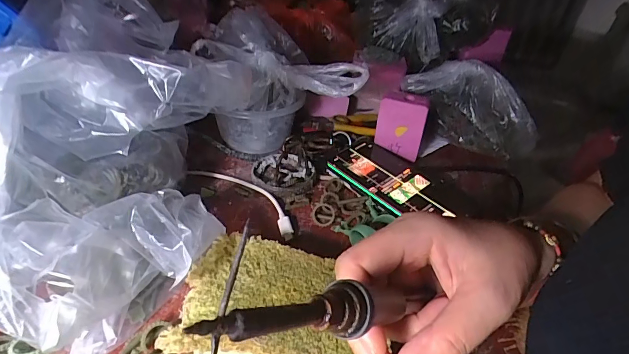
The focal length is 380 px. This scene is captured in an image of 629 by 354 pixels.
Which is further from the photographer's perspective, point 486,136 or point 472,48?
point 472,48

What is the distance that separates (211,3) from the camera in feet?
1.60

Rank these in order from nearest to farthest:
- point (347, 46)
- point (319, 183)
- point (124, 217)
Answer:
point (124, 217) → point (319, 183) → point (347, 46)

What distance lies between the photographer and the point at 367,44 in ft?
1.97

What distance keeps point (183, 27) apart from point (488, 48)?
49.3 cm

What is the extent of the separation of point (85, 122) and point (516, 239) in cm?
28.0

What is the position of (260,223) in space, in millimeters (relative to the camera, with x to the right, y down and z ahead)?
(-52, 44, 365)

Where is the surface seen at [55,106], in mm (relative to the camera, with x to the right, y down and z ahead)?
(-168, -46, 249)

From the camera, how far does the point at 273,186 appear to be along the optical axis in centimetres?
39.1

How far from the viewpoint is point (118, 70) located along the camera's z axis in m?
0.24

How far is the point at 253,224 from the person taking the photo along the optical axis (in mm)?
360

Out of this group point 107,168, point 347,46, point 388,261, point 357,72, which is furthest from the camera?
point 347,46

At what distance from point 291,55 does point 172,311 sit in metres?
0.28

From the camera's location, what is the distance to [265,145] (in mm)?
453

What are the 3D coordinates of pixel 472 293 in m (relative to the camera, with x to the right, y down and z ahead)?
(0.079, 0.058, 0.191)

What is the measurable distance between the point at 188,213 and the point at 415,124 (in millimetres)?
285

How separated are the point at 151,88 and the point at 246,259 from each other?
0.13 meters

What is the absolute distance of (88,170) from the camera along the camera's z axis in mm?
275

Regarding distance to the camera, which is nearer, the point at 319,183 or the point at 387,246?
the point at 387,246

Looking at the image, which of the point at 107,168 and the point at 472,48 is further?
the point at 472,48

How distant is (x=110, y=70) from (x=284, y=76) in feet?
0.60

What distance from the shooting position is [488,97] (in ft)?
1.61

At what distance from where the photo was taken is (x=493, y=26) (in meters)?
0.63
